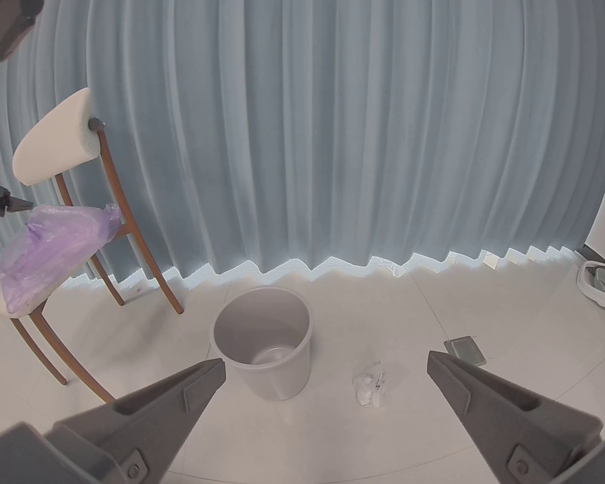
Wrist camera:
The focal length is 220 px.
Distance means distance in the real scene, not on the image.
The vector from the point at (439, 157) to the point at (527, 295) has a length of 69.9 cm.
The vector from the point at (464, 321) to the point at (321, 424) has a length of 57.6 cm.
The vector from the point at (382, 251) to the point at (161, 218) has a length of 90.2 cm.
